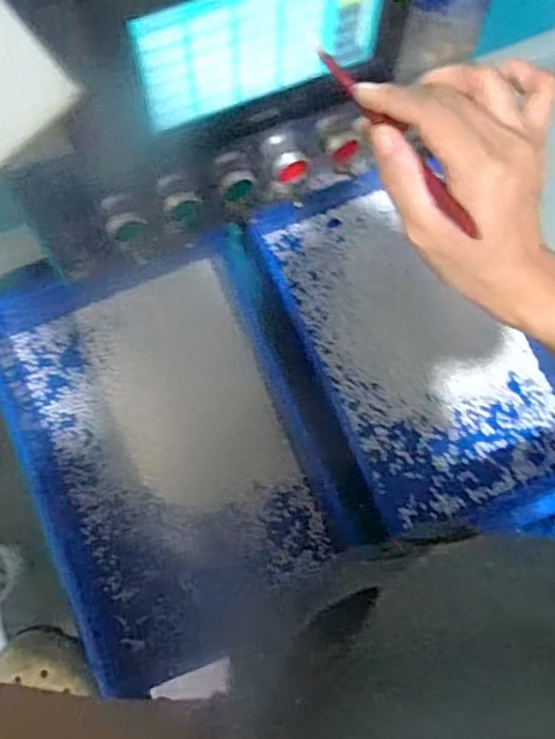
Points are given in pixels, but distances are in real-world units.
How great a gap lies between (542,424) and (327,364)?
9.80 inches

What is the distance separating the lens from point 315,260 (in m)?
0.76

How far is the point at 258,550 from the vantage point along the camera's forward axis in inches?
27.53

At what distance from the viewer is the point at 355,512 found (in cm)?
70.7

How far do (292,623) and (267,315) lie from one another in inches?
12.97

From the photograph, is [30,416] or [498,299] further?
[30,416]

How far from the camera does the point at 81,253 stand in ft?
2.30

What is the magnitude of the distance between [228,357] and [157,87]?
397mm

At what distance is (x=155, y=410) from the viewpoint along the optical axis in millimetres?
722

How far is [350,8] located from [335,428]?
1.465 feet

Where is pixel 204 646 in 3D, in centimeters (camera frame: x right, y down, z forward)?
(-7.8, 28.8, 67.3)

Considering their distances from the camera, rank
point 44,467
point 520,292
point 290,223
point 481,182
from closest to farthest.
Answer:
1. point 481,182
2. point 520,292
3. point 44,467
4. point 290,223

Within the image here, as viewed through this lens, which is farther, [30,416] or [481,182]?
[30,416]

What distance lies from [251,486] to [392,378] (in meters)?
0.20

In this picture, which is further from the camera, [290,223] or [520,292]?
[290,223]

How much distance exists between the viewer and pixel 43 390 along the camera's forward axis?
2.311 feet

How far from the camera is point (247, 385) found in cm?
72.7

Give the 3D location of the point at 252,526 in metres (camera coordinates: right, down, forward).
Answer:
(-0.029, 0.170, 0.704)

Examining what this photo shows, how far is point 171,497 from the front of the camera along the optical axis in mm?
704

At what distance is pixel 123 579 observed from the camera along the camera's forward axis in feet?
2.22

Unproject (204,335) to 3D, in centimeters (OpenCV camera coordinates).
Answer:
(-8.6, -4.0, 73.3)

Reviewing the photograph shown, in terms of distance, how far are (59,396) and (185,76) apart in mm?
441

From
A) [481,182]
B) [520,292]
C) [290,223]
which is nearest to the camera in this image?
[481,182]
